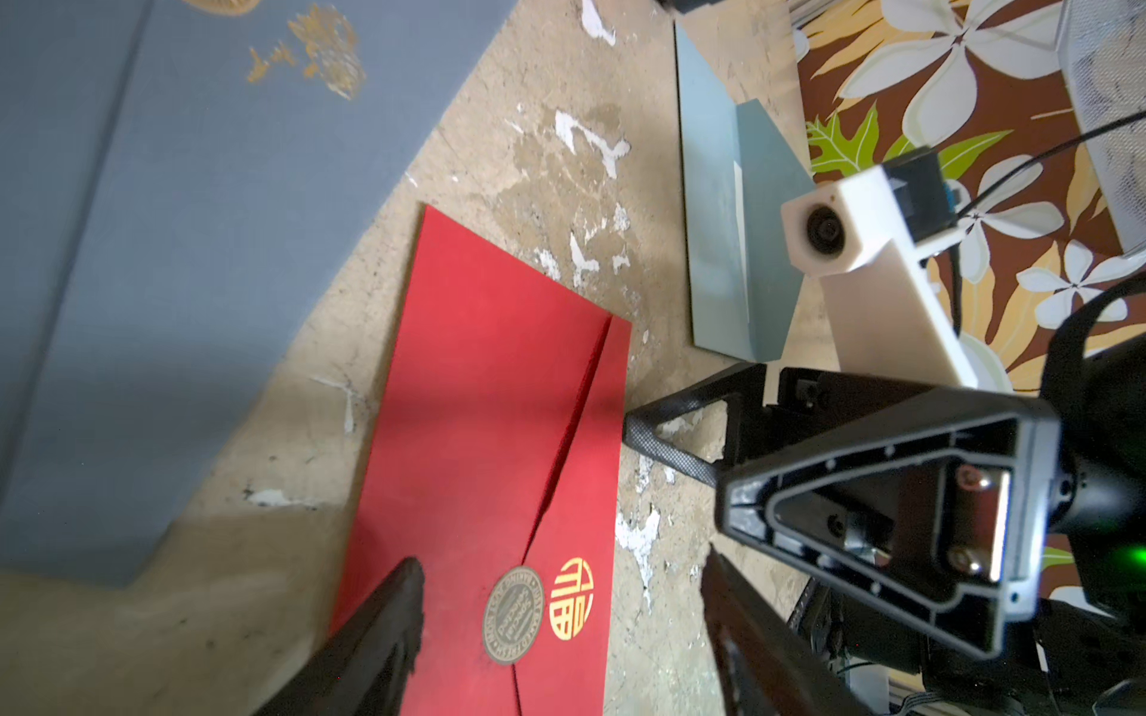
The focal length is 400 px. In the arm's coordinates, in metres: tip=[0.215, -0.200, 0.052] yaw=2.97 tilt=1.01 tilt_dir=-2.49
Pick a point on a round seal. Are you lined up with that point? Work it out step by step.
Round seal: pixel (515, 607)
Where the gripper would land, going straight down: (471, 548)
Error right in the picture ≈ 0.018 m
Error up in the picture ≈ -0.020 m
Picture right, in the arm's axes = (cos(yaw), sin(yaw)) = (cos(2.97), sin(2.97)) = (-0.985, 0.171)
Picture up, in the arm's axes = (-sin(yaw), cos(yaw)) = (-0.171, -0.985)
Move = error right × picture right + error up × picture up = 0.018 × (-0.985, 0.171) + (-0.020) × (-0.171, -0.985) = (-0.014, 0.023) m
Target = tip + move = (0.215, -0.200) + (-0.014, 0.023) = (0.201, -0.177) m
Length of the move = √((-0.014)² + 0.023²) = 0.027 m
Lined up (within 0.02 m)? 0.027 ≥ 0.02, so no
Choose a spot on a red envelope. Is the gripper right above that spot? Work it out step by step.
Red envelope: pixel (495, 453)
Where the gripper would land, going straight down: (471, 548)
Error right in the picture ≈ 0.008 m
Error up in the picture ≈ 0.026 m
Picture right, in the arm's axes = (cos(yaw), sin(yaw)) = (cos(2.97), sin(2.97)) = (-0.985, 0.171)
Picture up, in the arm's axes = (-sin(yaw), cos(yaw)) = (-0.171, -0.985)
Move = error right × picture right + error up × picture up = 0.008 × (-0.985, 0.171) + 0.026 × (-0.171, -0.985) = (-0.012, -0.024) m
Target = tip + move = (0.215, -0.200) + (-0.012, -0.024) = (0.203, -0.224) m
Length of the move = √((-0.012)² + (-0.024)²) = 0.027 m
Lined up (within 0.02 m)? 0.027 ≥ 0.02, so no
